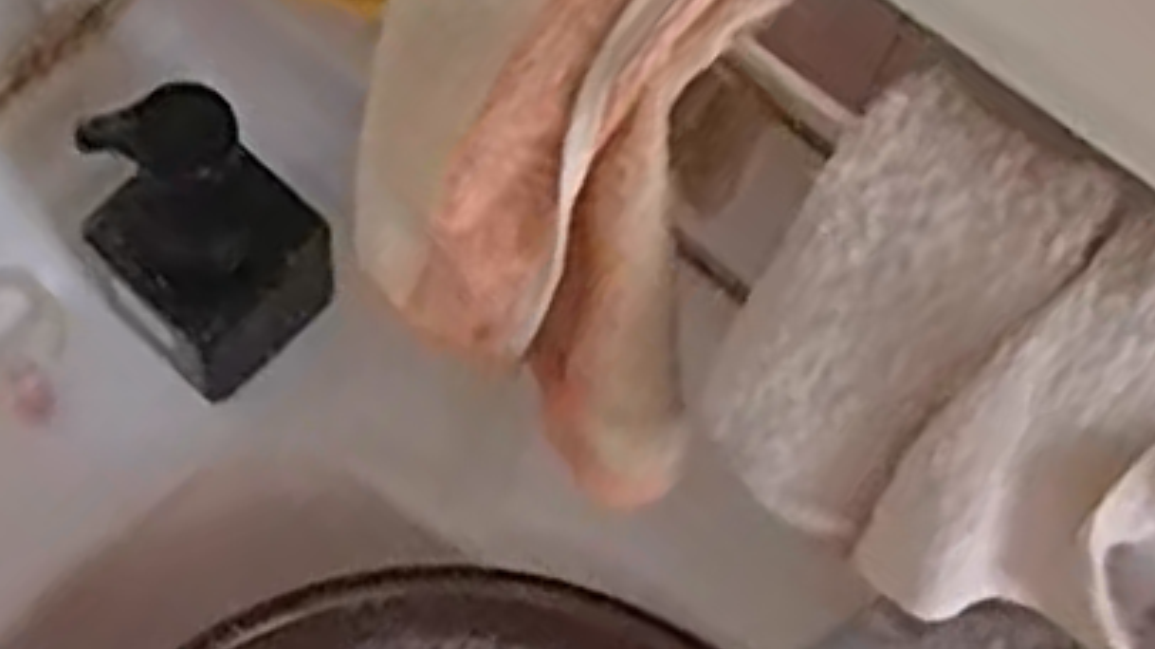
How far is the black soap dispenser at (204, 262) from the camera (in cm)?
64.4
